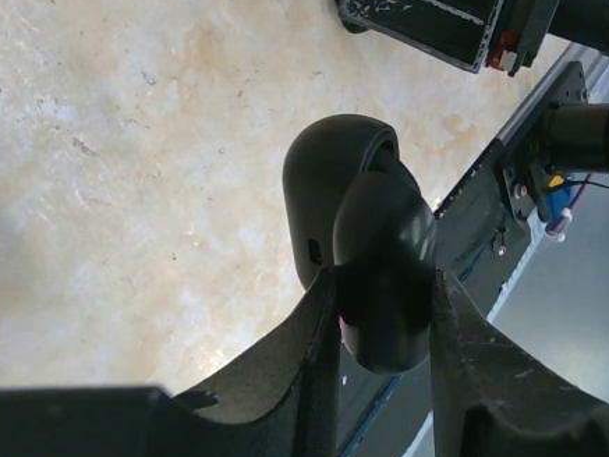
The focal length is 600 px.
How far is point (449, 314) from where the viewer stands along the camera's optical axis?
0.11 metres

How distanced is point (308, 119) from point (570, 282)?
17.05 inches

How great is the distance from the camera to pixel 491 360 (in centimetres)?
9.0

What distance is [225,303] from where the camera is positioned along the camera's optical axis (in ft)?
0.97

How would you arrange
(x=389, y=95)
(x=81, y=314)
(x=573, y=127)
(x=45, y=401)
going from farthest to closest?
(x=573, y=127) → (x=389, y=95) → (x=81, y=314) → (x=45, y=401)

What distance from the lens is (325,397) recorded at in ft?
0.33

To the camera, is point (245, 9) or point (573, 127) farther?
point (573, 127)

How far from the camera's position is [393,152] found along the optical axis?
0.473 ft

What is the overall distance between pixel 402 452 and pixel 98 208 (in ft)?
0.90

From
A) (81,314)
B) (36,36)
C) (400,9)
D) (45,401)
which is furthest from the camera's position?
(400,9)

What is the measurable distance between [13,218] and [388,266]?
0.15m

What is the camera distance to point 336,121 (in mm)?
141

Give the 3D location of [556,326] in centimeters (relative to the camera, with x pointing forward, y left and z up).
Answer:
(60.8, -26.6, -10.4)

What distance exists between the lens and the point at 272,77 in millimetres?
300

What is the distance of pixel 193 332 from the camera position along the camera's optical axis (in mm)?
284

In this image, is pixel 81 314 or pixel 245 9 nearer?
pixel 81 314

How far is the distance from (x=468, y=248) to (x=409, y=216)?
34.9 cm

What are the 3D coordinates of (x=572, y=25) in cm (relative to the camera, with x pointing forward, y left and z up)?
(26.8, -12.7, 9.6)

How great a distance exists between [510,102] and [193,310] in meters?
0.34

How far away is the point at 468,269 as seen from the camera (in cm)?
45.5

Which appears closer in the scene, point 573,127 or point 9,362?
point 9,362

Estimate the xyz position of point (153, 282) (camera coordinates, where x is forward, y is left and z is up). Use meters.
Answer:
(0.267, 0.062, -0.022)

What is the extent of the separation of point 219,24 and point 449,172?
0.711 feet
